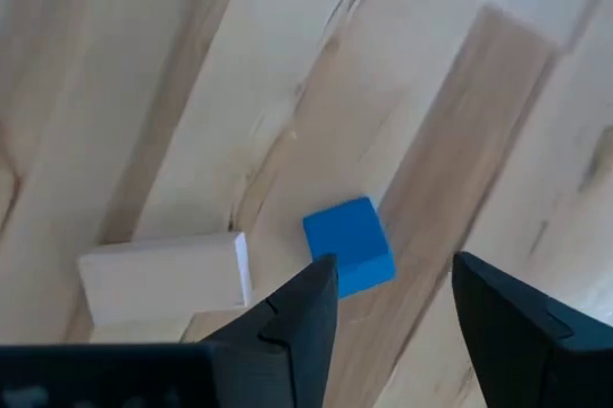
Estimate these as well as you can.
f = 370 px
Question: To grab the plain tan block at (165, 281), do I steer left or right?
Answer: left

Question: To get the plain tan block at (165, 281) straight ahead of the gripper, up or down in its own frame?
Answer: down

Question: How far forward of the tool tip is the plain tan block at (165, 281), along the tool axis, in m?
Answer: 0.040

